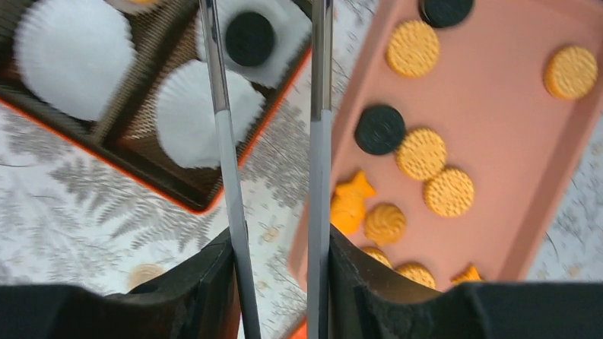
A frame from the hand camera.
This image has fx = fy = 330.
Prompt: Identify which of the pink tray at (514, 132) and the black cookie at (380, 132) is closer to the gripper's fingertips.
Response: The black cookie.

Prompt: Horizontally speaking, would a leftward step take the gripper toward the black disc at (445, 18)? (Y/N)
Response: N.

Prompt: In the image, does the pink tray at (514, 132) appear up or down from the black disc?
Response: Down.

